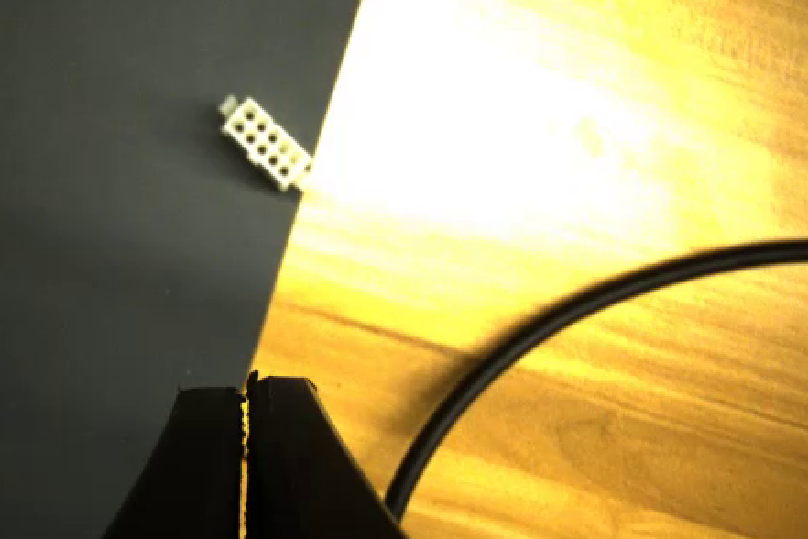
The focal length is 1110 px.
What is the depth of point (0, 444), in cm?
27.4
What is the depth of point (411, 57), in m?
0.269
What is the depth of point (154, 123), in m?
0.261
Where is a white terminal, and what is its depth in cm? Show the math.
Location: (268, 147)
Endpoints: (222, 103), (303, 180)
Apparent size = √((303 − 222)² + (180 − 103)²) = 112 px
Actual size ≈ 2.8 cm
Distance = focal length × actual size / apparent size = 1110 × 2.8 / 112 = 27.8 cm
